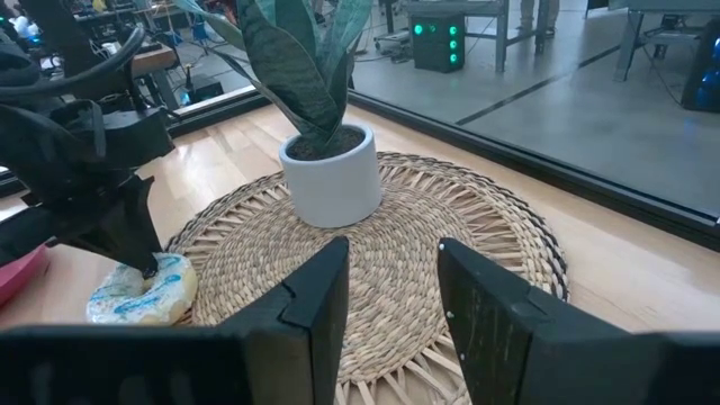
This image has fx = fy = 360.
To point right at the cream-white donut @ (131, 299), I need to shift 19.2 centimetres to the left and 11.8 centimetres down.
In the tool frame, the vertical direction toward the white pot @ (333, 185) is down.
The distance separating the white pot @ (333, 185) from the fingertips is 23.7 centimetres.
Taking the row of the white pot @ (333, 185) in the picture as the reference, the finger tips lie below it.
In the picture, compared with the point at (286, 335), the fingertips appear higher.
